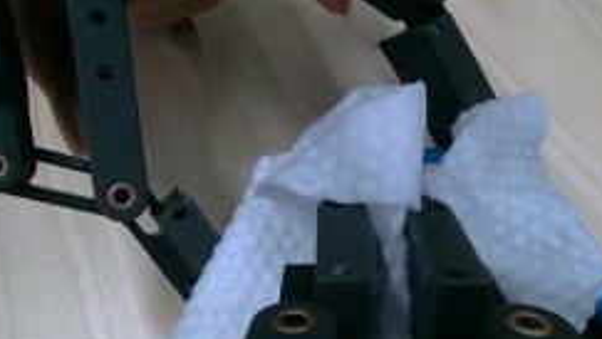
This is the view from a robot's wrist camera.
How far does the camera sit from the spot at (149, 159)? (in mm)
around 169 mm
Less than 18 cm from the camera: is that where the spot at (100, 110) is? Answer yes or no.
yes
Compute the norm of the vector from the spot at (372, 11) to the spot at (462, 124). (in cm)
around 10.3 cm
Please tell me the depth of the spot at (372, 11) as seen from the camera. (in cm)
around 19.9 cm
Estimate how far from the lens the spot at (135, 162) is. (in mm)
around 104 mm
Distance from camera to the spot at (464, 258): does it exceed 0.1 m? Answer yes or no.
no
